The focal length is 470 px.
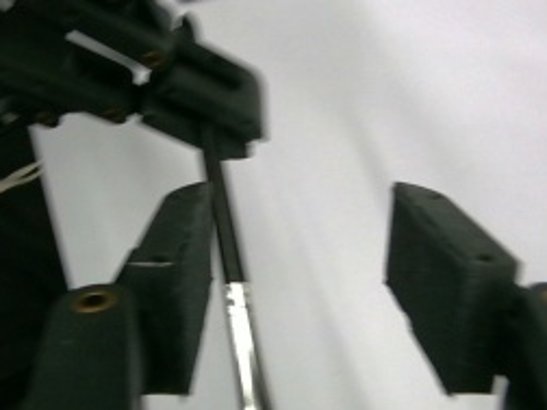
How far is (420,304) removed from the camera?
3.46 inches

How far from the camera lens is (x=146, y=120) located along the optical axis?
15.1 centimetres

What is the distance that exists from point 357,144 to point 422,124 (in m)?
0.033

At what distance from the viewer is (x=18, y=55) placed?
0.421ft

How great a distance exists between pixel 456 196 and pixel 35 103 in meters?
0.182

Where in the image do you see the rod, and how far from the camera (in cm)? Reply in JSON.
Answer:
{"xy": [231, 254], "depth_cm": 13.0}

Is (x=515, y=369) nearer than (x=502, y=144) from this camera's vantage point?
Yes

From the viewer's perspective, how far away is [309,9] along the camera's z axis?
25.5 cm

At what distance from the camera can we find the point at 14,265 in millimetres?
296

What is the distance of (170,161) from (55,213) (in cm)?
6.8

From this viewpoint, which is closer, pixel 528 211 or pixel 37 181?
pixel 528 211

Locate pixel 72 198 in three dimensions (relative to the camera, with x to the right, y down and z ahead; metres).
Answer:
(-0.108, -0.004, 0.250)

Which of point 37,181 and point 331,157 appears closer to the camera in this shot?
point 331,157

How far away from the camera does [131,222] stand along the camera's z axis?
0.243 m

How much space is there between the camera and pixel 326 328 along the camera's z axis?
0.221 metres

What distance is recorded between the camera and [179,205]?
0.094 m

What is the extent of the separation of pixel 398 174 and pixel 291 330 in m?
0.090

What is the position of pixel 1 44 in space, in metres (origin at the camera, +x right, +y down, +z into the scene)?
(-0.075, -0.044, 0.126)
